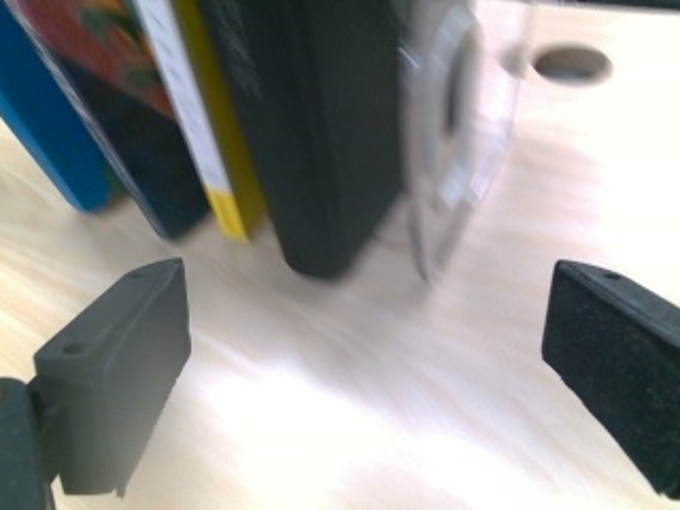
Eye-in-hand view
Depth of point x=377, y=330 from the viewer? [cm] Around 21.5 centimeters.
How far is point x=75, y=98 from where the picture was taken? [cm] Approximately 19.5 centimeters.
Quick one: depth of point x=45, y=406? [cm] About 6.4 centimeters.
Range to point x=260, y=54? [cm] The camera is 14.2 centimeters from point x=260, y=54.
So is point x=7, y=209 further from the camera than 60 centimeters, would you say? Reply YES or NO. NO
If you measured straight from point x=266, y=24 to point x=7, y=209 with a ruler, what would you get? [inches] 10.5 inches
